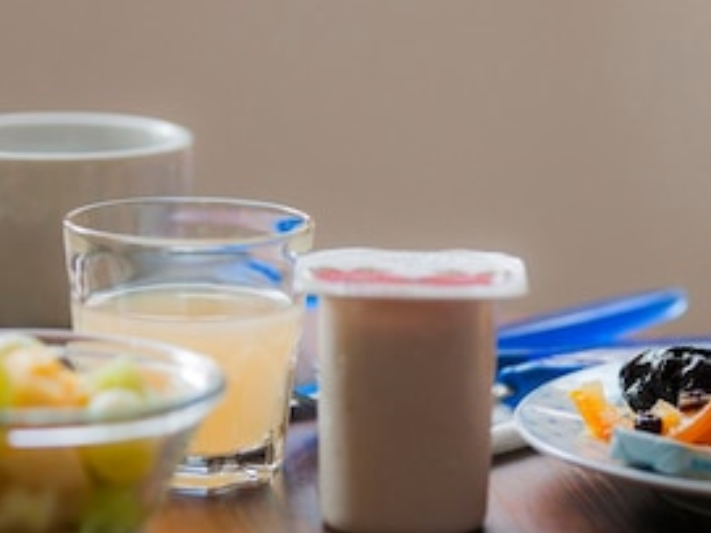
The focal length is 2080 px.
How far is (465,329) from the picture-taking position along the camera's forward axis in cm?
85

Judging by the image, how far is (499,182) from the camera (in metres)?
2.43

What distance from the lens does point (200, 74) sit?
2.40 m

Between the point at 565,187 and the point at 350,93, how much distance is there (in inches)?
10.9

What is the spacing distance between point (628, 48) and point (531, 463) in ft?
4.84

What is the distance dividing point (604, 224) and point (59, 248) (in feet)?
4.41

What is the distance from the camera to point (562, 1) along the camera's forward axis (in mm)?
2387

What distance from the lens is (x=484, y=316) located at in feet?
2.81

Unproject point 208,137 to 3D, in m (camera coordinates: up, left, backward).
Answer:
(0.15, 0.17, -2.42)

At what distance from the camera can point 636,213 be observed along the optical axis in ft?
8.03

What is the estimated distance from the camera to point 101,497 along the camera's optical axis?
774 millimetres

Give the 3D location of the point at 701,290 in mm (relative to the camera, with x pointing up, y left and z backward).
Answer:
(-29, -417, -2492)

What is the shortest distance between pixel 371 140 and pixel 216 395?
164 centimetres

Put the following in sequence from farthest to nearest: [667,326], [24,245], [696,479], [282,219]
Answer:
[667,326] → [24,245] → [282,219] → [696,479]

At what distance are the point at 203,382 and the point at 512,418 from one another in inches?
9.5

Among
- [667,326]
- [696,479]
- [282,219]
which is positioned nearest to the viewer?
[696,479]

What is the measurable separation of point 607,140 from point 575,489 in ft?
4.98

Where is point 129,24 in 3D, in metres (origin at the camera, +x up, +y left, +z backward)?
(0.28, 0.26, -2.38)

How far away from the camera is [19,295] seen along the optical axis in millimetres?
1199

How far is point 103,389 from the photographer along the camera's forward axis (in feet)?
2.59

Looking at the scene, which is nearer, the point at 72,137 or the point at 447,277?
the point at 447,277

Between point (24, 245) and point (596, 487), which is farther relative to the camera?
point (24, 245)

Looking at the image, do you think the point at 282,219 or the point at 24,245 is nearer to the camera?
the point at 282,219
